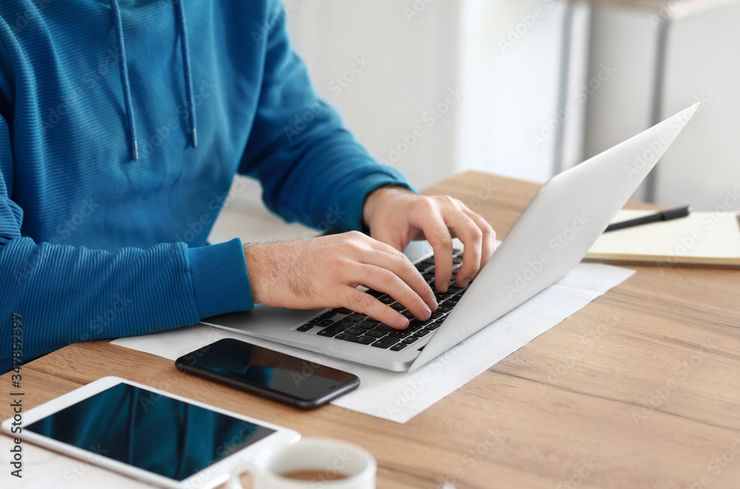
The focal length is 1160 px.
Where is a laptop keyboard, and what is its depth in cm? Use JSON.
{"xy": [380, 331], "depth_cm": 98.6}
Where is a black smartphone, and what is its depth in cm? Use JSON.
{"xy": [268, 373], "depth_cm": 91.3}
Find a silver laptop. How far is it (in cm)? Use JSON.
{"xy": [498, 280], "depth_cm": 94.3}
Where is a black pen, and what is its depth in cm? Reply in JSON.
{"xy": [651, 218], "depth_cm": 128.6}
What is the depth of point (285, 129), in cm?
145.6
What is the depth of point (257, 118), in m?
1.46
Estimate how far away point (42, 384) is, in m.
0.90
